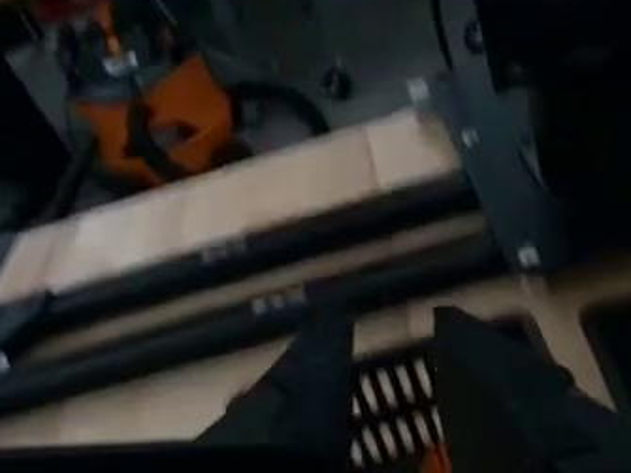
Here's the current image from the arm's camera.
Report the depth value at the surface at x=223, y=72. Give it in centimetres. 219.2
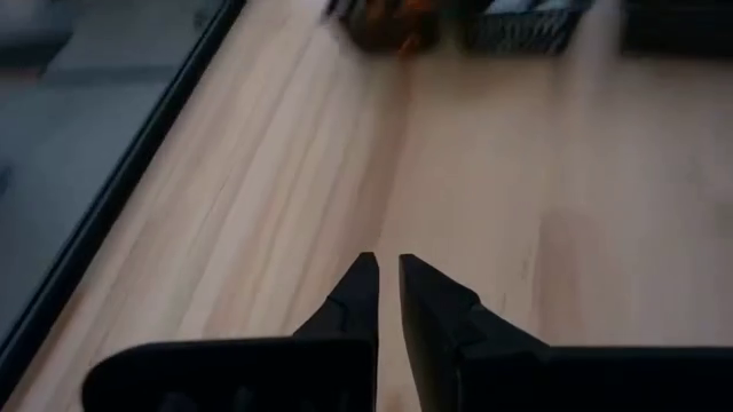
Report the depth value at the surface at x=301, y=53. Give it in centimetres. 41.9
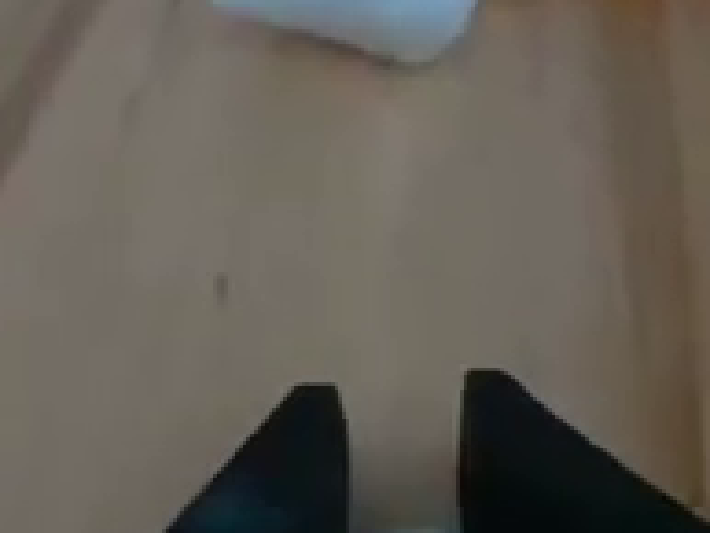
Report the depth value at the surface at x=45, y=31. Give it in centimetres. 13.8
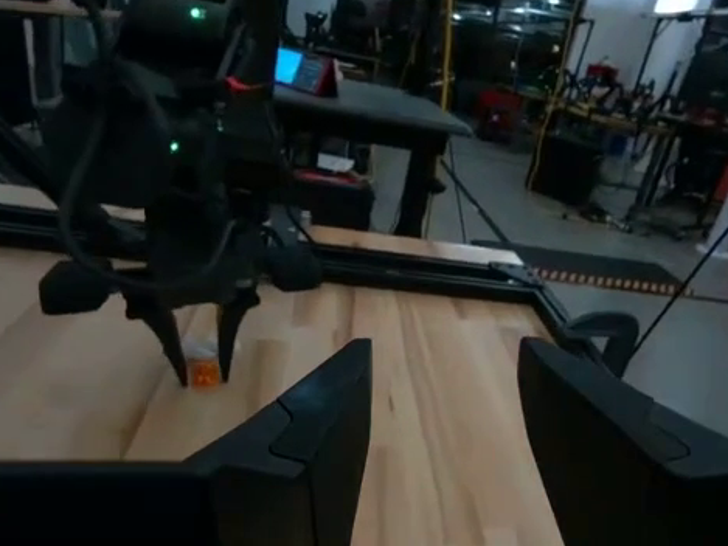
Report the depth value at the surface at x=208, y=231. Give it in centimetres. 34.0
